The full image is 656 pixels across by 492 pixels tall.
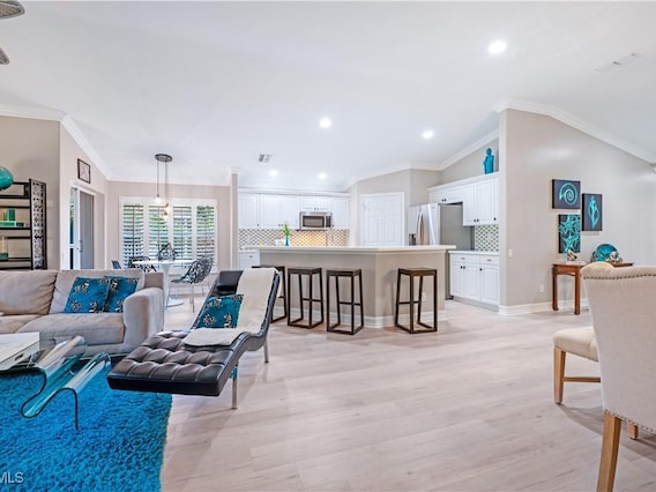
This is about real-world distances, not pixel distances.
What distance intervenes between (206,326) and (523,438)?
2.46 meters

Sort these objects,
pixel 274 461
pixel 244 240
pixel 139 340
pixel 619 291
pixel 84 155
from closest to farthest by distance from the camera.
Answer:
1. pixel 619 291
2. pixel 274 461
3. pixel 139 340
4. pixel 84 155
5. pixel 244 240

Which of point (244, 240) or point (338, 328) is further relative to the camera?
point (244, 240)

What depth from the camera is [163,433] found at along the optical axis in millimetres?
2038

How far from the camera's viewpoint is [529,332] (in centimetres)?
446

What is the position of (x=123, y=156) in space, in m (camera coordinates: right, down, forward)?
(-3.93, -1.71, 6.43)

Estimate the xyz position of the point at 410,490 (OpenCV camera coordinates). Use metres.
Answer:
(0.39, 1.16, 1.65)

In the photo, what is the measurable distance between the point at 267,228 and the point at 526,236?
516cm

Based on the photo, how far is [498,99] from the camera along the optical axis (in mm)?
5299

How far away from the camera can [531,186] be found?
18.3 feet

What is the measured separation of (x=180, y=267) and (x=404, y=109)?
5557mm

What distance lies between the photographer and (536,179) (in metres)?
5.60

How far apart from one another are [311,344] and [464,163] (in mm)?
5137

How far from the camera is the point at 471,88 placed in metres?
4.90

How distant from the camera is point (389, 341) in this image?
3986mm

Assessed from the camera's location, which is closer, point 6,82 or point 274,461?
point 274,461

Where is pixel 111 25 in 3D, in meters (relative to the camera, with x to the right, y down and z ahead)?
(-2.09, -2.12, 3.24)

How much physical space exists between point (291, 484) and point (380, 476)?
445mm

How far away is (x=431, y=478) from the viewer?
1.73 meters

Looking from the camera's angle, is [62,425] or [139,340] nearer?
[62,425]

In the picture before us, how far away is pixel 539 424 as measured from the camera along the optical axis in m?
2.26

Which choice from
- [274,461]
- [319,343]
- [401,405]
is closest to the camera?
[274,461]

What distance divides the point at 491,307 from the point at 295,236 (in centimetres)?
458
